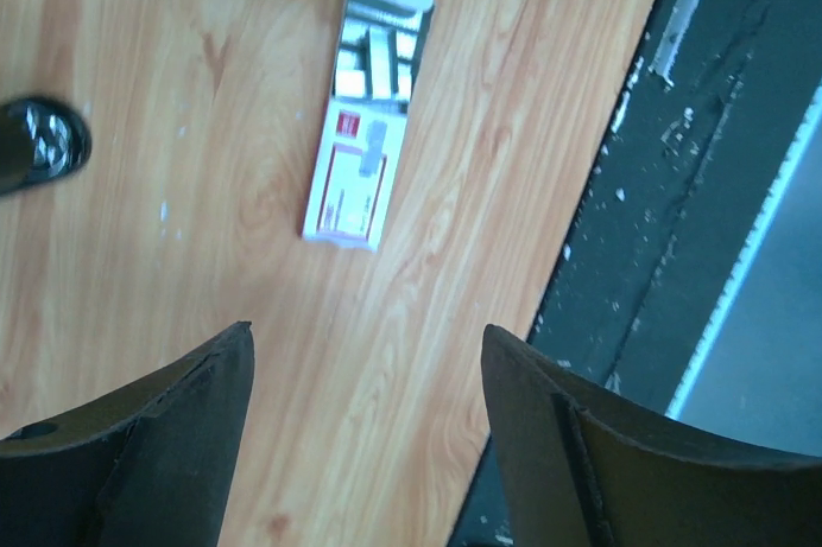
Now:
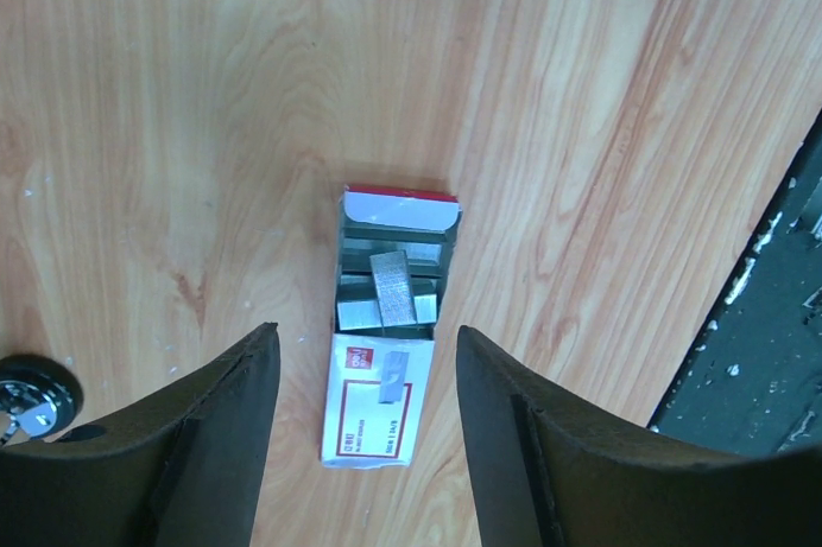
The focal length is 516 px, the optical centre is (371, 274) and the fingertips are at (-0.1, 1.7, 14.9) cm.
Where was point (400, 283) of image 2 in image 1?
[386, 59]
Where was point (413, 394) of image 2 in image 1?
[387, 169]
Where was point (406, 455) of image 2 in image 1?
[375, 240]
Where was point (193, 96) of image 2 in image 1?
out of view
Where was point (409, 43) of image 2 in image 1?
out of view
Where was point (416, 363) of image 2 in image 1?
[392, 136]
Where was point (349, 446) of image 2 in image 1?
[328, 220]
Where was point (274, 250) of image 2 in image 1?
[290, 24]
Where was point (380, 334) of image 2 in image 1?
[367, 102]
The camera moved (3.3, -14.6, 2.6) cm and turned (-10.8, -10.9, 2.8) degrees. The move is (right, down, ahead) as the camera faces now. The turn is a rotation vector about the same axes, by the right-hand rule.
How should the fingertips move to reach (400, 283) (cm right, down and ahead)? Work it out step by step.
In image 1: (386, 59)
Lens distortion: small
Corrected for the turn = (386, 59) rotated by (10.8, 10.9, -2.8) degrees = (479, -77)
Parallax in y = -77 − 283 = -360 px
Pixels from centre = -77 − 274 = -351 px
Depth = (focal length × move down − pixels from centre × move ahead) / parallax = (516 × (-14.6) − (-351) × 2.6) / (-360) = (-7533.6 − (-912.6)) / (-360) = -6621 / (-360) = 18.4 cm
Right of the camera = (x − centre x) × depth / focal length = (400 − 371) × 18.4 / 516 = 1.0 cm
Down from the camera = (y − centre y) × depth / focal length = (283 − 274) × 18.4 / 516 = 0.3 cm
Offset = (right, down, depth) − fingertips = (1.0, 0.3, 18.4) − (-0.1, 1.7, 14.9) = (1.1, -1.4, 3.5) cm
Would the fingertips close on that exact spot? no
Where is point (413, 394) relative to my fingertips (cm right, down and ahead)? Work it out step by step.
In image 1: (387, 169)
Lens distortion: small
Corrected for the turn = (387, 169) rotated by (10.8, 10.9, -2.8) degrees = (483, 55)
Parallax in y = 55 − 394 = -339 px
Pixels from centre = 55 − 274 = -219 px
Depth = (focal length × move down − pixels from centre × move ahead) / parallax = (516 × (-14.6) − (-219) × 2.6) / (-339) = (-7533.6 − (-569.4)) / (-339) = -6964.2 / (-339) = 20.5 cm
Right of the camera = (x − centre x) × depth / focal length = (413 − 371) × 20.5 / 516 = 1.7 cm
Down from the camera = (y − centre y) × depth / focal length = (394 − 274) × 20.5 / 516 = 4.8 cm
Offset = (right, down, depth) − fingertips = (1.7, 4.8, 20.5) − (-0.1, 1.7, 14.9) = (1.8, 3.1, 5.6) cm
Would the fingertips close on that exact spot? no
